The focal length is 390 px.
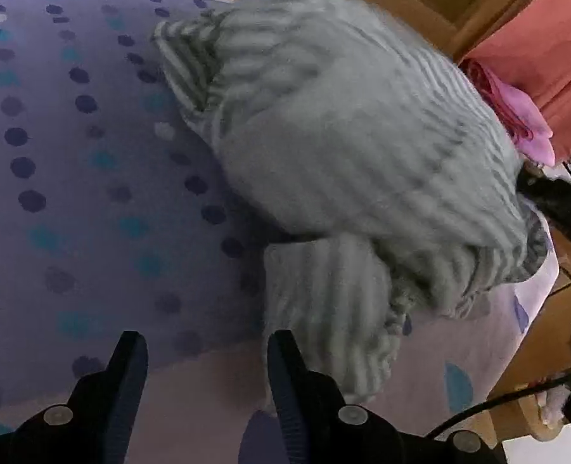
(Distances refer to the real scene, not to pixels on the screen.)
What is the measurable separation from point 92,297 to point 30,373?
0.041 meters

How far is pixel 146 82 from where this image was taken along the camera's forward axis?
0.212m

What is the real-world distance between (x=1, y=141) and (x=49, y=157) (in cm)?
2.7

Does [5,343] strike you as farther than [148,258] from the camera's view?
No

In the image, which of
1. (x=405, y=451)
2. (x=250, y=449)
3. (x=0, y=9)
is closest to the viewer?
(x=405, y=451)

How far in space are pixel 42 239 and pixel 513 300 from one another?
1.377ft

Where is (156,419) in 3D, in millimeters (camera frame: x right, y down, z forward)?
(-48, 74, 134)

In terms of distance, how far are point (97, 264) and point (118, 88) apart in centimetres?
11.1

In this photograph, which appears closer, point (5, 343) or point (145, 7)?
point (5, 343)

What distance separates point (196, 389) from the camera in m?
0.149

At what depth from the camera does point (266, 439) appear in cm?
15.6

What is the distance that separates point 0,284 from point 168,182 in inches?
3.79

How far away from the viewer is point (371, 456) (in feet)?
0.219

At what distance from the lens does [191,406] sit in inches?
5.70

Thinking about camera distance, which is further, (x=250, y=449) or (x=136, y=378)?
(x=250, y=449)

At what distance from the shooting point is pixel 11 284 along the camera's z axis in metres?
0.123

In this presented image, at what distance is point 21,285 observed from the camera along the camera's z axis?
0.125 meters

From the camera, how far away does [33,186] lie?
5.71 inches

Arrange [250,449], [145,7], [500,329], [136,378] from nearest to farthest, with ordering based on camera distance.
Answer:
[136,378], [250,449], [145,7], [500,329]

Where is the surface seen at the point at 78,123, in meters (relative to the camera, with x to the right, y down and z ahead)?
(-0.103, -0.057, 0.172)

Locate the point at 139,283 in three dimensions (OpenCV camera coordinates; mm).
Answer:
(-61, 22, 155)

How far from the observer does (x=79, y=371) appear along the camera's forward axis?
125 millimetres

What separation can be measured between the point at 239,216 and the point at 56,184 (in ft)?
0.309
